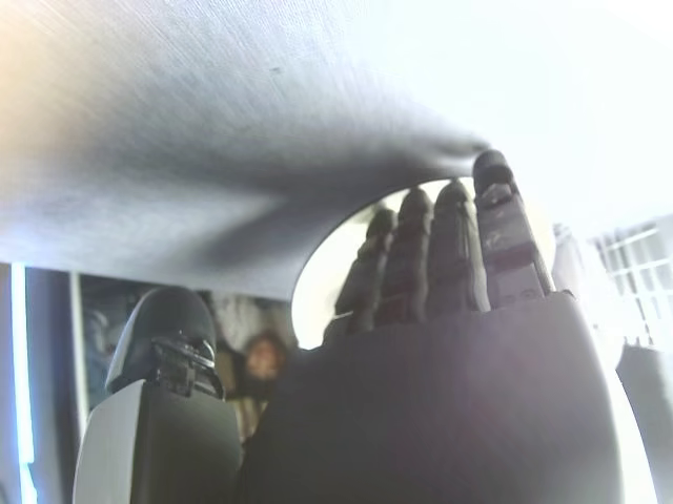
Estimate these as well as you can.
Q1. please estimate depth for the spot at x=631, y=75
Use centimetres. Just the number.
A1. 13.0

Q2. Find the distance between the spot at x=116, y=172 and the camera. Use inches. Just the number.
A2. 5.3

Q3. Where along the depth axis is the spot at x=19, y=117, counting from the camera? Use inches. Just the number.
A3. 3.8

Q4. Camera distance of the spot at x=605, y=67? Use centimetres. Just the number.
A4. 12.3

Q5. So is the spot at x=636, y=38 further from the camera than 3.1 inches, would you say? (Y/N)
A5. Y.

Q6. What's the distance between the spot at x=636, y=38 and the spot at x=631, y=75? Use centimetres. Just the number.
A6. 2.4

